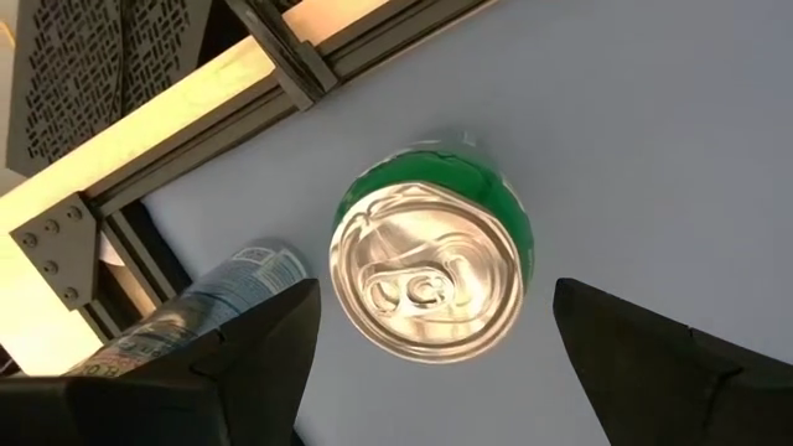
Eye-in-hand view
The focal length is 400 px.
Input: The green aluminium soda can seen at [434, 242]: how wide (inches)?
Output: I'd put it at 2in.
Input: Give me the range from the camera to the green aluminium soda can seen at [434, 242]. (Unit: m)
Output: 0.10m or so.
